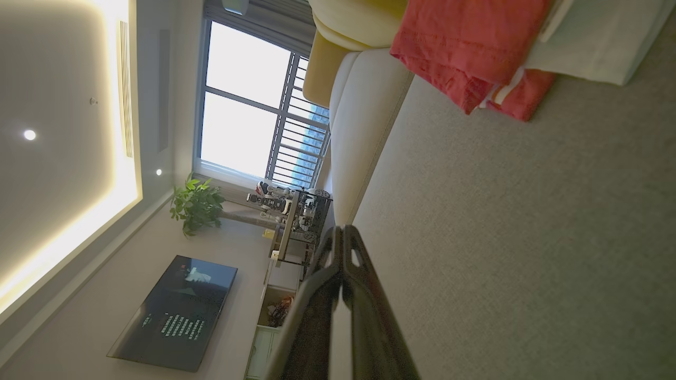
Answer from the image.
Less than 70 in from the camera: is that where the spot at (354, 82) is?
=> Yes
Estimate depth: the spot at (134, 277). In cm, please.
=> 274.1 cm
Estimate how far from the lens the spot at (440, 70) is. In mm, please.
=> 215 mm
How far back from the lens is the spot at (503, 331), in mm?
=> 150 mm
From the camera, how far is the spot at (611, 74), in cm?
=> 12.0 cm
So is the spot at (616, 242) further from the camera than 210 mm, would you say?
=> No
